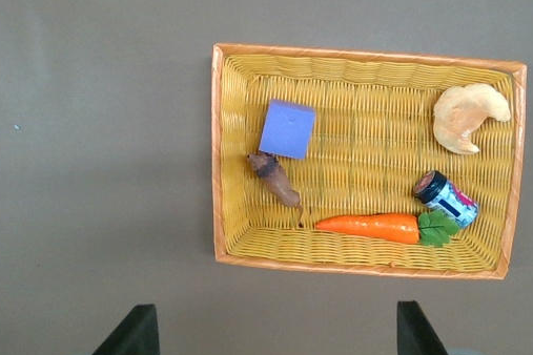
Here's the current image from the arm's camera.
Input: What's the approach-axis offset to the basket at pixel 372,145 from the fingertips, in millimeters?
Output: 414 millimeters
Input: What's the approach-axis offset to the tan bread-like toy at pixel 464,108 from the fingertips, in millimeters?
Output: 358 millimeters
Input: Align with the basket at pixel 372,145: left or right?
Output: right
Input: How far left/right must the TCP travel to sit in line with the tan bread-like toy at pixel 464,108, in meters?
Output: right: 0.213 meters
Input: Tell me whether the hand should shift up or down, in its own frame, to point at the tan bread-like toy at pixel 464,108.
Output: up
